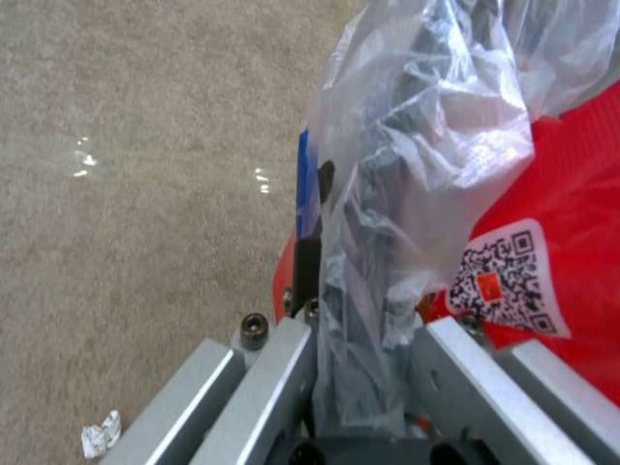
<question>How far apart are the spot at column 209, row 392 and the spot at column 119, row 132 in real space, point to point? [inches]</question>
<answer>distance from the spot at column 209, row 392 to the spot at column 119, row 132 is roughly 16.3 in</answer>
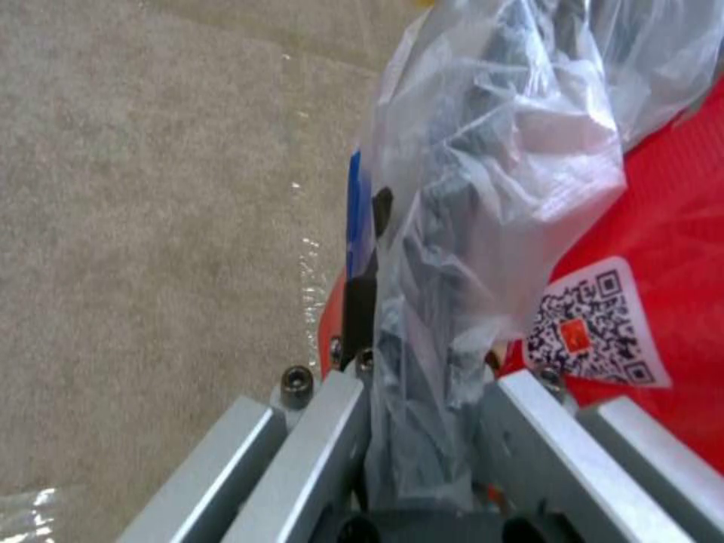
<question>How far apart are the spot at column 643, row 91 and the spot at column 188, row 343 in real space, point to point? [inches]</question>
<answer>distance from the spot at column 643, row 91 to the spot at column 188, row 343 is roughly 17.6 in</answer>
